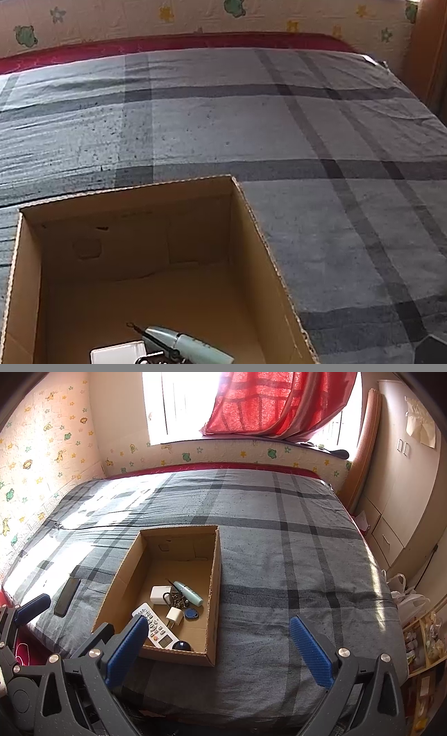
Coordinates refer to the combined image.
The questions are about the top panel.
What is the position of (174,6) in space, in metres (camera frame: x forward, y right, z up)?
(1.363, -0.130, 0.598)

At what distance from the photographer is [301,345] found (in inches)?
11.13

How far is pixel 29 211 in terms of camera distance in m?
0.384

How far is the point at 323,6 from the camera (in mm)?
1438

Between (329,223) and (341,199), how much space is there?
6.2 centimetres

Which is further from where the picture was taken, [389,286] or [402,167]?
[402,167]

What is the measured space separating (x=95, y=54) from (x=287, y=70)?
23.24 inches

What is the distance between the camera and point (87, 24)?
1.335 meters

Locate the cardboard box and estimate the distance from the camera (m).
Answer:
(10,363), 0.252 m

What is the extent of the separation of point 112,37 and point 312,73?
28.51 inches

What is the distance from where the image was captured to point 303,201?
596 mm

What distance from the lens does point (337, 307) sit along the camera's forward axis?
43.9 cm

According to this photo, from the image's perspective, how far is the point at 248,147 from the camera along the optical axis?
2.334ft

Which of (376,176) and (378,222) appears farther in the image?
(376,176)

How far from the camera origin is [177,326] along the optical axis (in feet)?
1.331

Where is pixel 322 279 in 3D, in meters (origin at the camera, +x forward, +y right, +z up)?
(0.472, 0.115, -0.105)

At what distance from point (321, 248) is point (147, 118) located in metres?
0.424

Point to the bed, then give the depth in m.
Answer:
[260, 141], 0.732 m

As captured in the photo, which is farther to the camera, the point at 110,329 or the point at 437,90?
the point at 437,90
